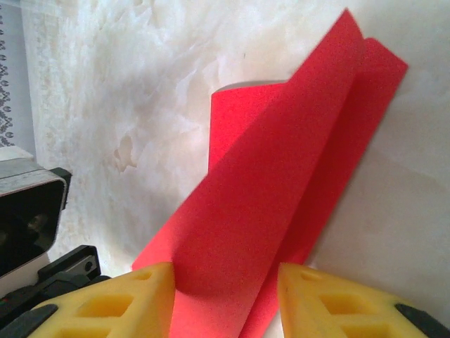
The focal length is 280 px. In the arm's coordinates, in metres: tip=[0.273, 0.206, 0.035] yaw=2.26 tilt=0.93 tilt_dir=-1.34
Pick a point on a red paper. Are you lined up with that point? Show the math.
Red paper: pixel (226, 242)
Where the gripper would land if lowered straight down: (227, 276)
Offset right in the image ≈ 0.001 m
Offset up in the image ≈ 0.012 m
Image right, in the arm's axes = (cos(yaw), sin(yaw)) = (cos(2.26), sin(2.26)) = (-0.636, 0.772)
Image up, in the arm's axes = (-sin(yaw), cos(yaw)) = (-0.772, -0.636)
Move = offset right × image right + offset up × image up = 0.001 × (-0.636, 0.772) + 0.012 × (-0.772, -0.636) = (-0.010, -0.007) m
Goal = tip + move = (0.273, 0.206) + (-0.010, -0.007) = (0.263, 0.199) m
Length of the move = √((-0.010)² + (-0.007)²) = 0.012 m
Lined up (within 0.02 m)? 0.012 < 0.02, so yes
